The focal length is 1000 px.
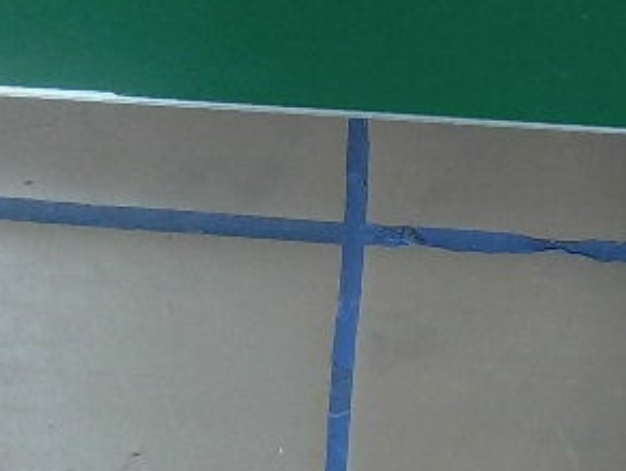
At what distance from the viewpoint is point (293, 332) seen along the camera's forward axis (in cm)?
46.0

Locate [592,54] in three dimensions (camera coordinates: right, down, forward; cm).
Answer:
(10.5, -6.8, 37.6)

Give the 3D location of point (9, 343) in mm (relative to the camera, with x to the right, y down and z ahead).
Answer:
(-139, 50, 465)

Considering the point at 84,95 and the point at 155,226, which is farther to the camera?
the point at 155,226

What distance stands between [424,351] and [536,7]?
16.4 cm

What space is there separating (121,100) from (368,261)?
0.134m

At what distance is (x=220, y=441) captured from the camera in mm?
465

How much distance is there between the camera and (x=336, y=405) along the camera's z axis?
18.19 inches

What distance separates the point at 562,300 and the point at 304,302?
4.69 inches

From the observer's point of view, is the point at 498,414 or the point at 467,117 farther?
the point at 498,414

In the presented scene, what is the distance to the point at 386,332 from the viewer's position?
1.505 ft

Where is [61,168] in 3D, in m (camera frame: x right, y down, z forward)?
(-0.112, -0.029, 0.458)

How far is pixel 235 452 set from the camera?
46.5cm

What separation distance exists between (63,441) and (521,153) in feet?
0.819

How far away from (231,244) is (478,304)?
0.117 metres

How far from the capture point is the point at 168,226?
0.458m

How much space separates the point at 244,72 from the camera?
1.250 feet

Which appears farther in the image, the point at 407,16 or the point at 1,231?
the point at 1,231

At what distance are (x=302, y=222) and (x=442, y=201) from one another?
64 millimetres

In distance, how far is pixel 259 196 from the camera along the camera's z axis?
0.456m

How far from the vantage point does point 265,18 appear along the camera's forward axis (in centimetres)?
38.1
